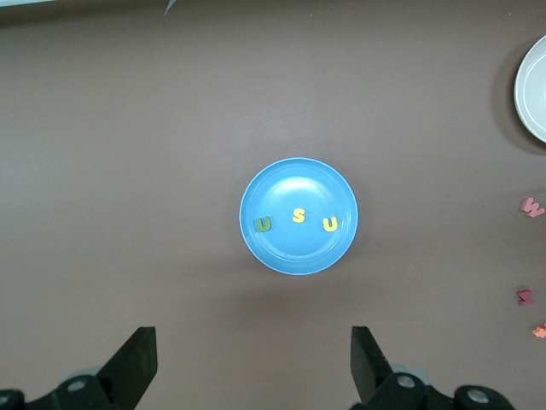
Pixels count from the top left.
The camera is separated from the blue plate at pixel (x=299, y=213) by 22.4 inches.
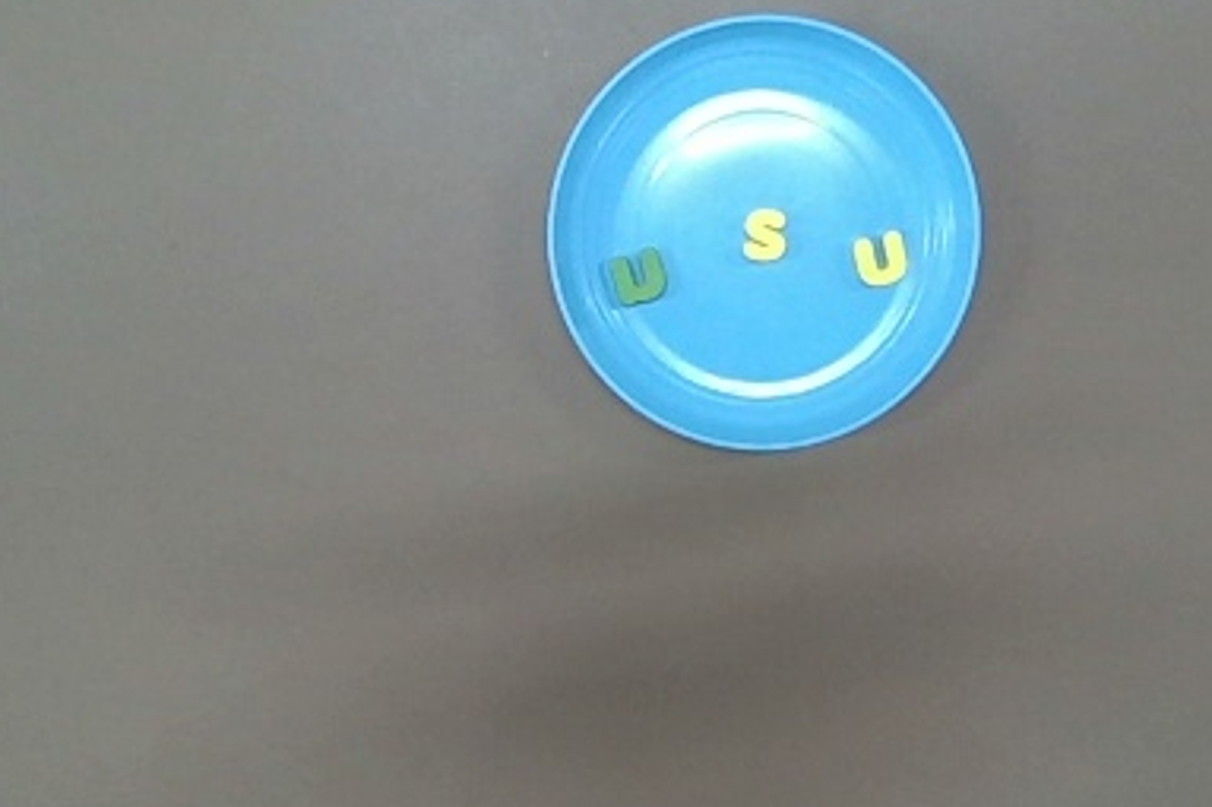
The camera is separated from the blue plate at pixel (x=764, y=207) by 22.7 inches.
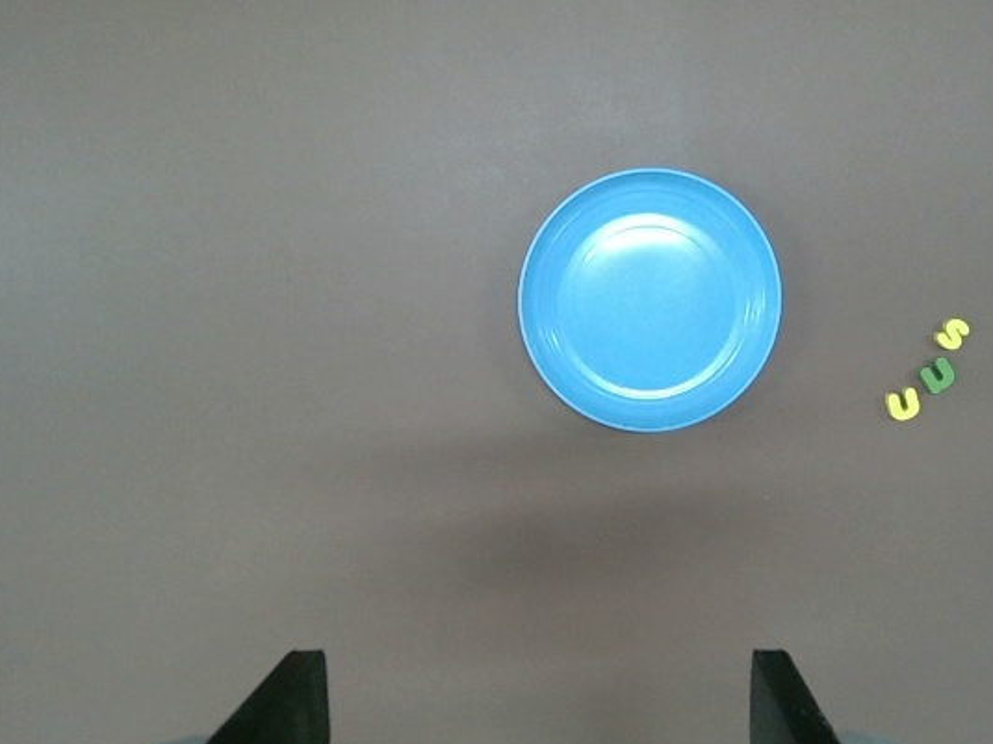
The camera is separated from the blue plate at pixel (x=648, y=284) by 21.9 inches.
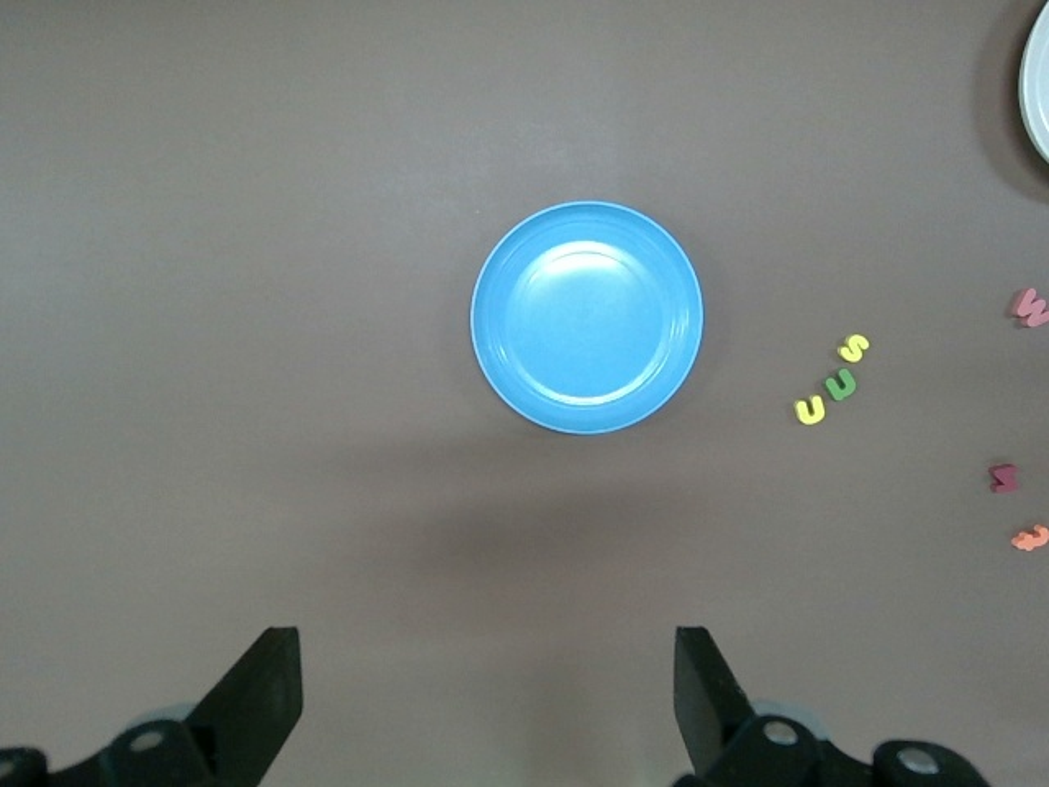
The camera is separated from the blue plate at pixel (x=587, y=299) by 21.9 inches.
